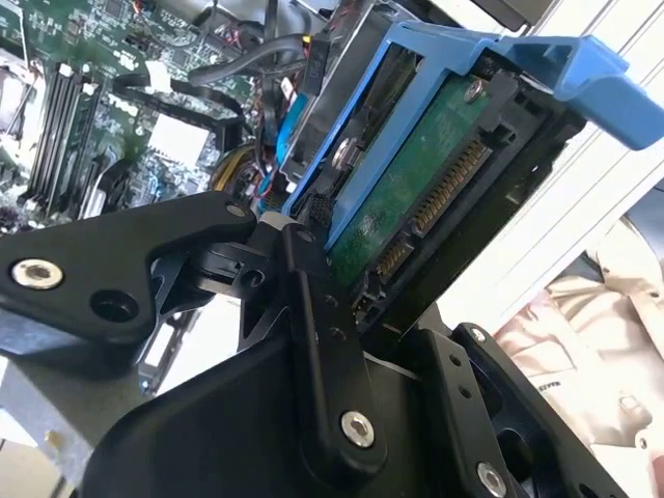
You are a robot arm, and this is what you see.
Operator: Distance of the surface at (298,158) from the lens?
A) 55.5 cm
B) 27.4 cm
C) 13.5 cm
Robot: B)
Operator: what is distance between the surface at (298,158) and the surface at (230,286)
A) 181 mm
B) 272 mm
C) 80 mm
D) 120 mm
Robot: A)
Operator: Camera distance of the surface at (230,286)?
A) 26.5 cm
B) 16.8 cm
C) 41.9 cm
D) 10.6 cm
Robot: D)
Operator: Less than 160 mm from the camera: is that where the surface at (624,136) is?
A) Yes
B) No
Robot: A)
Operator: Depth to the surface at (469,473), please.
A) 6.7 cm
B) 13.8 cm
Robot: A)
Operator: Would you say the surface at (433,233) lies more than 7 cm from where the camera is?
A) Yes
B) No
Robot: A)
